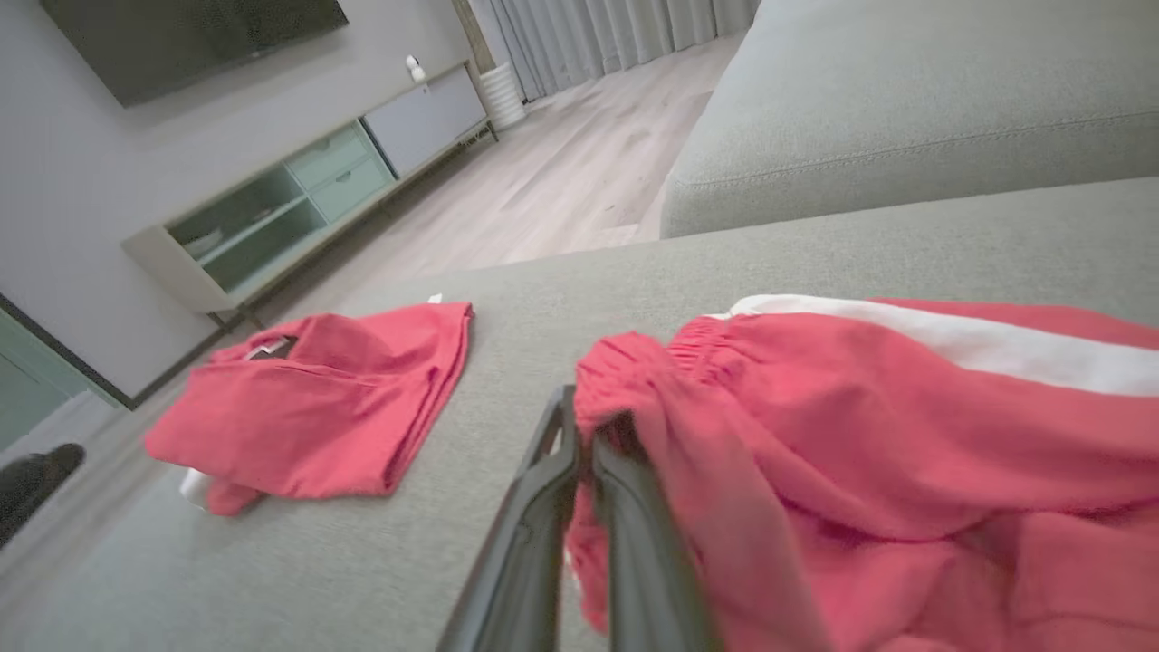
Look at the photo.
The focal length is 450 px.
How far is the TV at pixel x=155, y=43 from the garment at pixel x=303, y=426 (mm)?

The Euclidean distance from the TV at pixel x=155, y=43 to the garment at pixel x=303, y=426 measures 2312 mm.

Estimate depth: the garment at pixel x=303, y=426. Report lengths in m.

From the lens, the garment at pixel x=303, y=426 is about 0.280 m away.

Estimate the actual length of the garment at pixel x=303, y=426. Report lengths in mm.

At its longest, the garment at pixel x=303, y=426 measures roughly 192 mm.

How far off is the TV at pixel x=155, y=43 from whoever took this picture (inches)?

The z-distance from the camera to the TV at pixel x=155, y=43 is 62.4 in.

